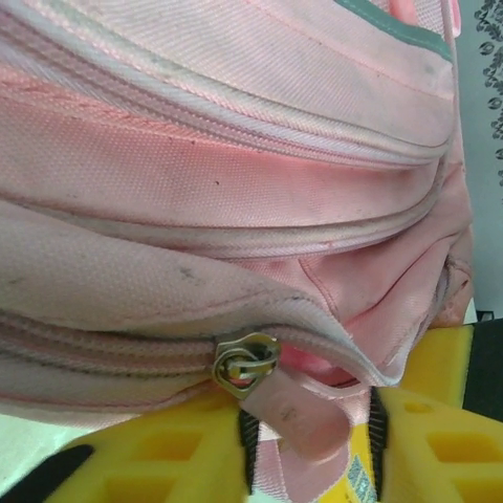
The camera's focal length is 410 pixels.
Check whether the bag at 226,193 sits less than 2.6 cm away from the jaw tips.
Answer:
no
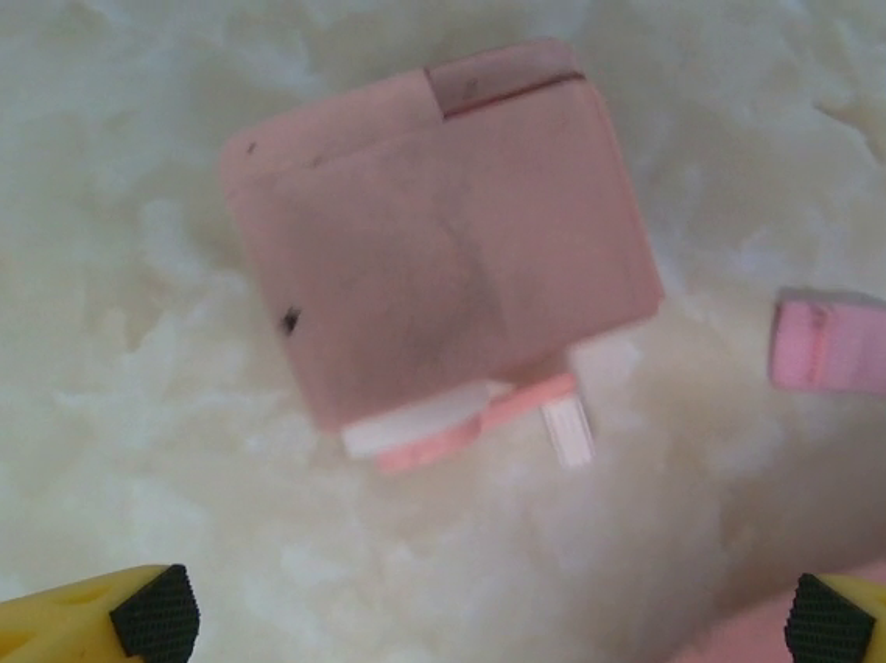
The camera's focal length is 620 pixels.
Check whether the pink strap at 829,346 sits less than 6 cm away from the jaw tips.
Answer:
no
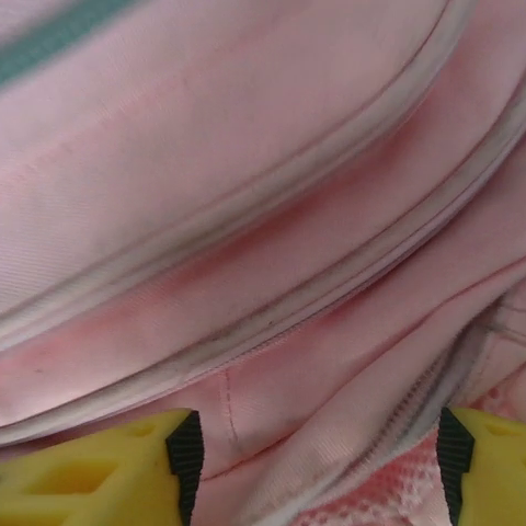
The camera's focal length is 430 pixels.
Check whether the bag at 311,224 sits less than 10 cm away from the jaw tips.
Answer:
yes
